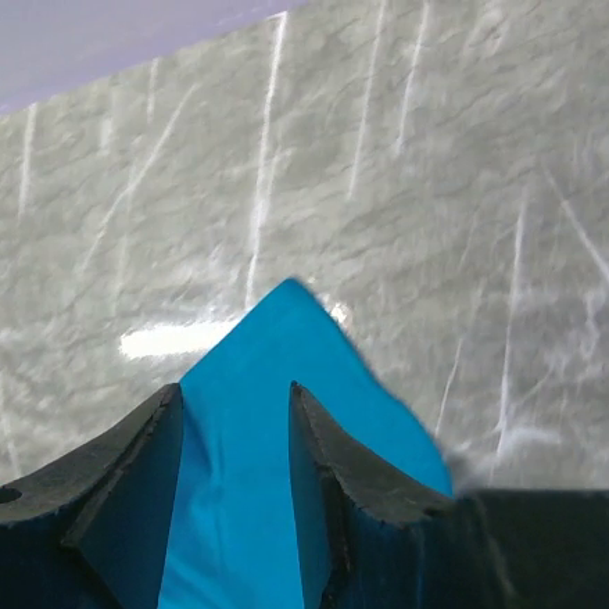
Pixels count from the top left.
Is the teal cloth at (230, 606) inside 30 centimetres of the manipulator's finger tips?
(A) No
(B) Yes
B
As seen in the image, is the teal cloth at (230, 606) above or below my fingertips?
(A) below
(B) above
A
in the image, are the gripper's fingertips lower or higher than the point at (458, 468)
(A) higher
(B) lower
A
